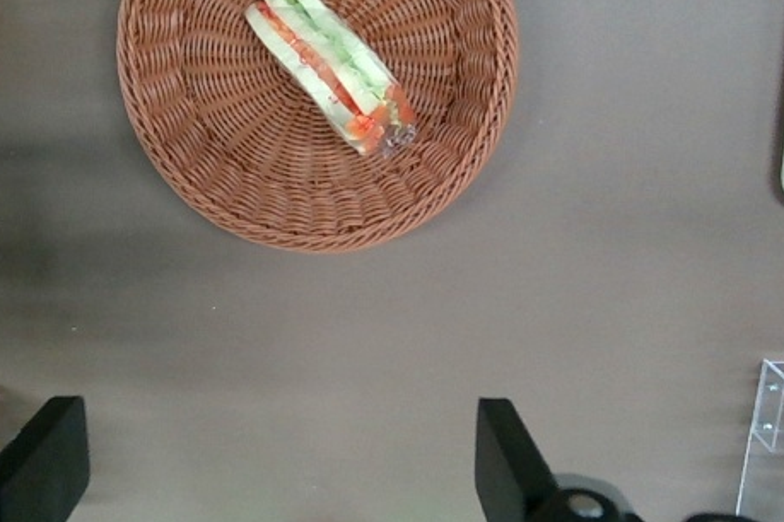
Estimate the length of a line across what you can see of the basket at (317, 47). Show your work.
True span ~ 29.2 cm
Endpoints: (118, 47), (516, 47)
Span in pixels = 516 - 118 = 398 px
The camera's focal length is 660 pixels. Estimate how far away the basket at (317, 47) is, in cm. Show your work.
Distance from the camera = focal length * true span / span in pixels = 660 * 29.2 / 398 = 48.4 cm
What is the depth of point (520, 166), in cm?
55.3
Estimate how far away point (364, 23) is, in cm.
51.3
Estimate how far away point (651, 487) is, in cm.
63.8
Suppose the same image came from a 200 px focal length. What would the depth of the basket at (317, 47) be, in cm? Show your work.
Distance from the camera = focal length * true span / span in pixels = 200 * 29.2 / 398 = 14.7 cm
